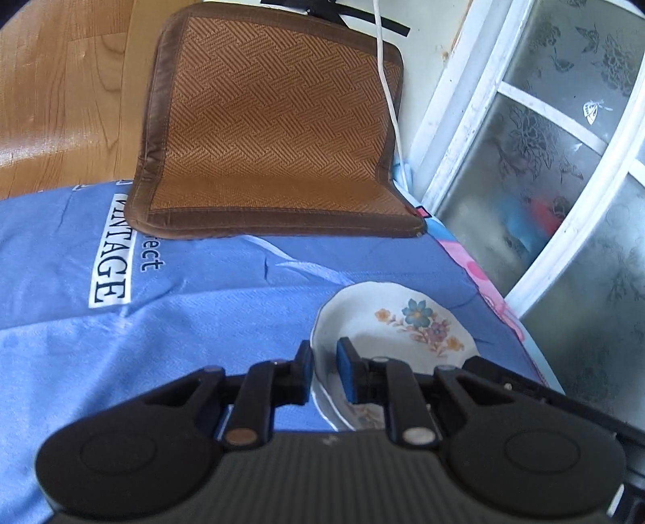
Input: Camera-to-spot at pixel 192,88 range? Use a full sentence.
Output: The spot at pixel 192,88 appears at a camera distance of 28.1 cm.
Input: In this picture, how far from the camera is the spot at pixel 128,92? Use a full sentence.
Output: The spot at pixel 128,92 appears at a camera distance of 26.4 cm.
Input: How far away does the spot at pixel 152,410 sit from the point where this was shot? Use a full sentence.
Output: The camera sees the spot at pixel 152,410 at a depth of 6.2 cm.
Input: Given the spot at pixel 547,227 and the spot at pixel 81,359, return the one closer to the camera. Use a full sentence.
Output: For the spot at pixel 547,227 versus the spot at pixel 81,359, closer to the camera is the spot at pixel 81,359.
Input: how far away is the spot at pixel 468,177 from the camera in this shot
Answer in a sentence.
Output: The distance between the camera and the spot at pixel 468,177 comes out to 49.1 cm.
